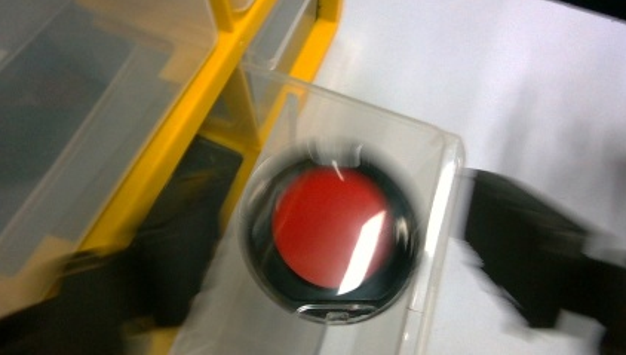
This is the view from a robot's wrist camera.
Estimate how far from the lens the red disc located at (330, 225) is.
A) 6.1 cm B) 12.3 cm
B
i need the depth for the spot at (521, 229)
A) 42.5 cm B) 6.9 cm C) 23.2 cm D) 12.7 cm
B
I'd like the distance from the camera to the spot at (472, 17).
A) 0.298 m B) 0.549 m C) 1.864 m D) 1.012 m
A
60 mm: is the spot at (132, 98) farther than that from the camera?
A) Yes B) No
A
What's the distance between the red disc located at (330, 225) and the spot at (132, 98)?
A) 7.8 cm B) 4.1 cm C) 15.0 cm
A
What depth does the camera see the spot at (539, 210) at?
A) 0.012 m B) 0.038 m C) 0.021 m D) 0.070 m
D
